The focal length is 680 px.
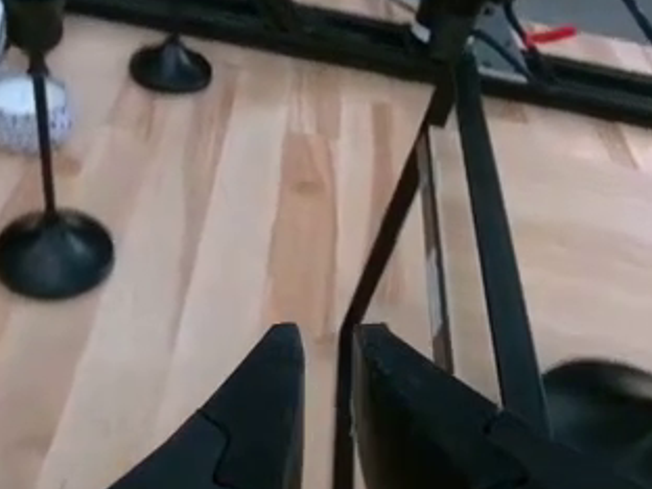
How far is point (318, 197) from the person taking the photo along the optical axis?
47.9 cm

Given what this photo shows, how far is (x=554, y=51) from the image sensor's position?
706 mm

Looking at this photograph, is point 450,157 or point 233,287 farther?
point 233,287

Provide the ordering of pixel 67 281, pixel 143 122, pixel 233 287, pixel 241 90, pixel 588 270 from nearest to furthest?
pixel 588 270 → pixel 67 281 → pixel 233 287 → pixel 143 122 → pixel 241 90

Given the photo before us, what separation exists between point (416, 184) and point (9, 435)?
22.2 centimetres

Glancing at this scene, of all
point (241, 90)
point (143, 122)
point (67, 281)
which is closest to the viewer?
point (67, 281)

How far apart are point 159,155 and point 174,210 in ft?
0.185

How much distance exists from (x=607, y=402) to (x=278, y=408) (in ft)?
0.458

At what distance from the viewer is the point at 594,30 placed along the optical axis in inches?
117.50

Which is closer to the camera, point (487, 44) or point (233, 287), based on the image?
point (233, 287)

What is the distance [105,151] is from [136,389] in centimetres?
19.5

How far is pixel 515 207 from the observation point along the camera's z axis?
0.885 ft

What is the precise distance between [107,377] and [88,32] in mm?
349

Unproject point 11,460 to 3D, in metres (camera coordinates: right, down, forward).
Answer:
(-0.143, 0.098, 0.298)

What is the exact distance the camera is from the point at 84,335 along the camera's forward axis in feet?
1.163

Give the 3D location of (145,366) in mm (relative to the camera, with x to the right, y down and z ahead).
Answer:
(-94, 64, 350)

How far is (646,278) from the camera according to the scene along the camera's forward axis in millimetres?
255

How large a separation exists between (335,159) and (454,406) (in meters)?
0.444

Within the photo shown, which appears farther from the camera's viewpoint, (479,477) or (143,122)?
(143,122)

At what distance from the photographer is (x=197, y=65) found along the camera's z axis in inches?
21.57

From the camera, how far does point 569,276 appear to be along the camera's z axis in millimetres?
247

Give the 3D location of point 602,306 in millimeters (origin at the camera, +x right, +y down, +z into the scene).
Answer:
(94, 21, 240)

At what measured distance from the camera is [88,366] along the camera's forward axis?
0.342 m
